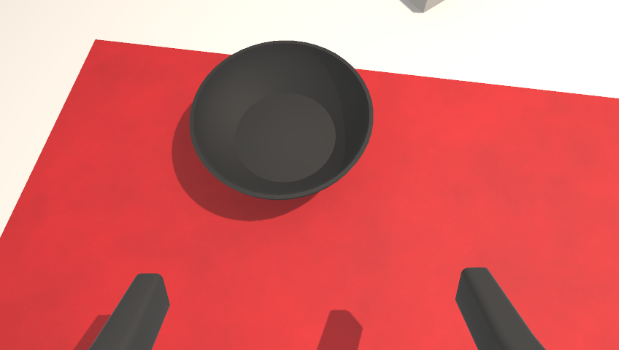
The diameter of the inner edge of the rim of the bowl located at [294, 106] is 99 mm.
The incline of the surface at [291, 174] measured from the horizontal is 0 deg.
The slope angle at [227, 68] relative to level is 73 deg.
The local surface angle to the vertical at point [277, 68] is 37 deg.
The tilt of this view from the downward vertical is 23 deg.
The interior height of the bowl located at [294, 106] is 27 mm.
